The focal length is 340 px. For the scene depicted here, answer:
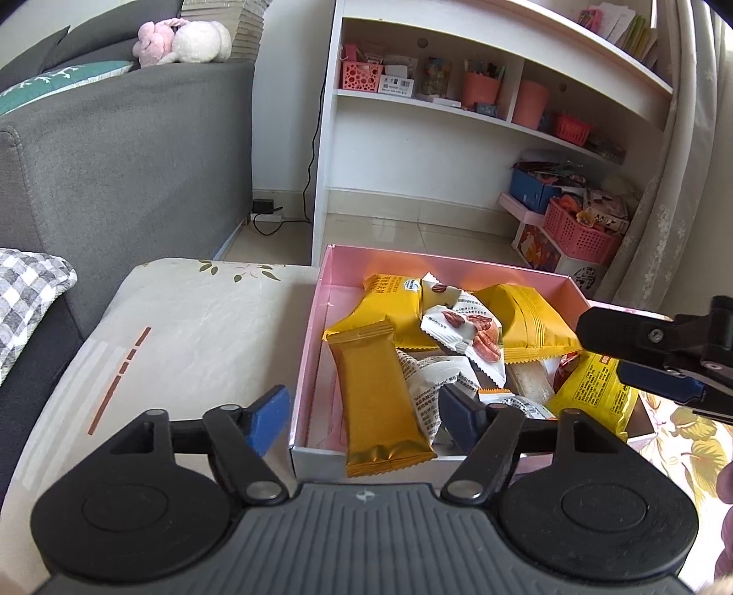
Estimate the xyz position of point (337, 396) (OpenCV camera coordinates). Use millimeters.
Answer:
(-17, 58, 226)

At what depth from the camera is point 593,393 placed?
185 mm

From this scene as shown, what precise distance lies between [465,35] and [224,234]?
751mm

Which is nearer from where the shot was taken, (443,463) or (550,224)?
(443,463)

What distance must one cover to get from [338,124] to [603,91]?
80.2cm

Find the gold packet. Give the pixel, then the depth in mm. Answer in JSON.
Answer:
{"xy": [380, 398], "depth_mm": 173}

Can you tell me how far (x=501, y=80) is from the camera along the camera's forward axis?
2.584ft

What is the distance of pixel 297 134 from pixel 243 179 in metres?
0.228

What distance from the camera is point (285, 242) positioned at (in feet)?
3.273

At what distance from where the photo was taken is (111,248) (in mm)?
370

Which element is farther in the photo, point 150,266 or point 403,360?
point 150,266

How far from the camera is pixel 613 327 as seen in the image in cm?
11.6

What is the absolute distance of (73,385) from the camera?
0.646 feet

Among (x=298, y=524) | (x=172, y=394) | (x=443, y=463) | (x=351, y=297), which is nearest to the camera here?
(x=298, y=524)

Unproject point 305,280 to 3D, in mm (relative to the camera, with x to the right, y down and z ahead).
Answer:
(-56, -30, 331)

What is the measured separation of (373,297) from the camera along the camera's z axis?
0.791 ft

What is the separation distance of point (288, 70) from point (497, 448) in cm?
109.8

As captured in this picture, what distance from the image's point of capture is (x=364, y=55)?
2.329 ft

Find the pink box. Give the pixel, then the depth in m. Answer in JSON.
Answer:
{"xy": [316, 321], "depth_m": 0.240}
